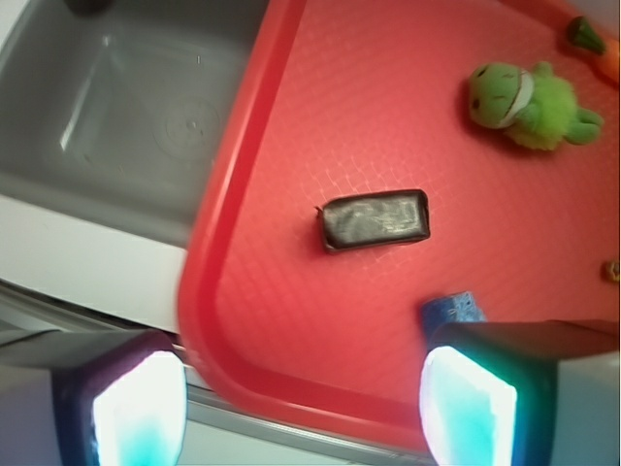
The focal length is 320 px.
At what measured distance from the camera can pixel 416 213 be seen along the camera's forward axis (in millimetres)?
142

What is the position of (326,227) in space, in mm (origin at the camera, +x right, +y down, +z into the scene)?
(14, -4, 142)

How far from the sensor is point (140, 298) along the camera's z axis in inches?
7.11

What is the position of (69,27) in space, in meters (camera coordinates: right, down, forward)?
(-0.146, -0.135, 0.187)

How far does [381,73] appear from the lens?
0.192m

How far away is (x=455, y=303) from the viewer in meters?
0.159

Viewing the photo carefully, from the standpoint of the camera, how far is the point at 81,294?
17.9 centimetres

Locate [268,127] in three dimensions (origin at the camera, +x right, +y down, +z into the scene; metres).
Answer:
(-0.016, -0.064, 0.187)

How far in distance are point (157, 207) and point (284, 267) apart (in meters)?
0.081

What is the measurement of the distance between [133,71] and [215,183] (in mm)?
94

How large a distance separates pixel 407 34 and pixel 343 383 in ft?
0.711

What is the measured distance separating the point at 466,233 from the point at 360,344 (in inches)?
3.60

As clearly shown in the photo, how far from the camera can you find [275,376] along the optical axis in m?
0.178

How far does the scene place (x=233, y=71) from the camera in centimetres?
19.0

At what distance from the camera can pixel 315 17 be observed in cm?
19.1

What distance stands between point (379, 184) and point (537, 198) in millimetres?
104

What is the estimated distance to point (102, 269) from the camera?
0.592 ft

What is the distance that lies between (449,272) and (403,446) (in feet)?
0.331
